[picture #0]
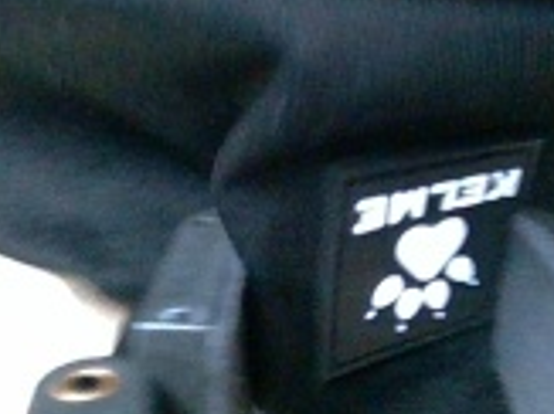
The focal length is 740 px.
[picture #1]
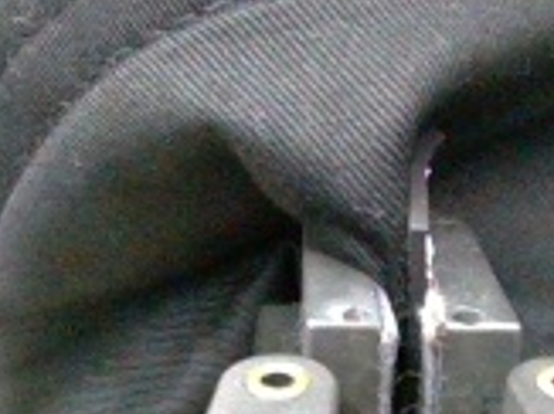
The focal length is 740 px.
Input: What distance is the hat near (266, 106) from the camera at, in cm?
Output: 8.5 cm
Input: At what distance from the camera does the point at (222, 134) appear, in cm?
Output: 8.6 cm
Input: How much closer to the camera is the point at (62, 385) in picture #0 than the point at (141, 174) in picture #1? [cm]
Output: 2.3 cm
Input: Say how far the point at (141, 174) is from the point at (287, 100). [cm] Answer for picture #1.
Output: 2.0 cm
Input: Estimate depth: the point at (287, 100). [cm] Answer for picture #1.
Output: 8.5 cm
